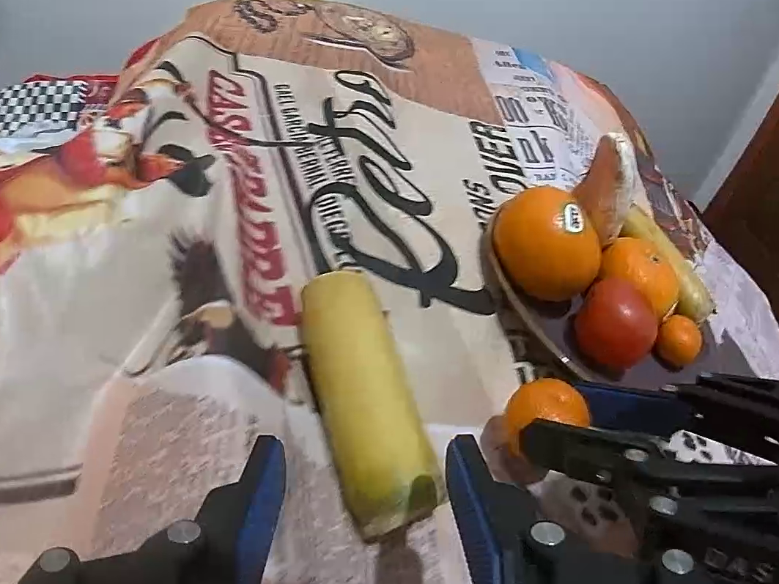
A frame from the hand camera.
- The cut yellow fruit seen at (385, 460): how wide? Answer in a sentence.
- The real-world width of the cut yellow fruit seen at (385, 460) is close to 3.5 cm.
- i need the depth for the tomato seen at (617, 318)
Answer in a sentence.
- The z-distance from the camera to the tomato seen at (617, 318) is 20.7 cm.
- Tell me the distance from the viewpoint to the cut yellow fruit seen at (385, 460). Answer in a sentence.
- The cut yellow fruit seen at (385, 460) has a depth from the camera of 14.9 cm.
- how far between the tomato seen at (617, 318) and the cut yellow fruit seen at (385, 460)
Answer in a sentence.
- Measured point to point, the tomato seen at (617, 318) and the cut yellow fruit seen at (385, 460) are 14.5 cm apart.
